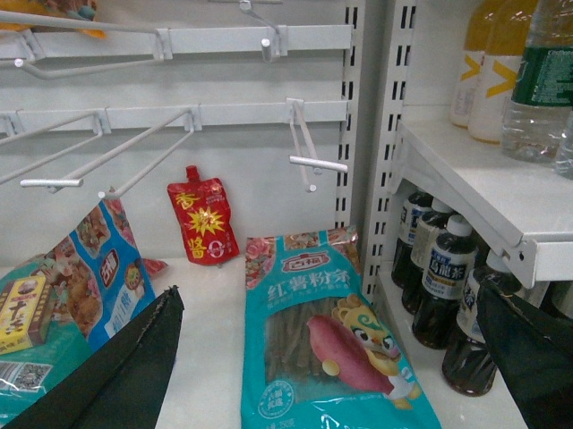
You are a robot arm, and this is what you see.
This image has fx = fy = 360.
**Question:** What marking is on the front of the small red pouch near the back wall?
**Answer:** It has a yellow starburst-like design with yellow writing.

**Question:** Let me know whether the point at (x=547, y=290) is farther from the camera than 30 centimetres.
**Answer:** Yes

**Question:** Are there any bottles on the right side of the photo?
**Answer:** Yes, there are bottles on the right side.

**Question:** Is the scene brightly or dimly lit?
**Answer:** The scene is brightly lit.

